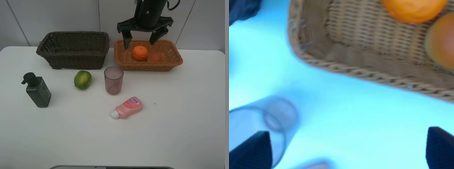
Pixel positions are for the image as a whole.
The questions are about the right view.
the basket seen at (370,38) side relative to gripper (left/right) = Right.
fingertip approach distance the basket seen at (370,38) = 18.5 cm.
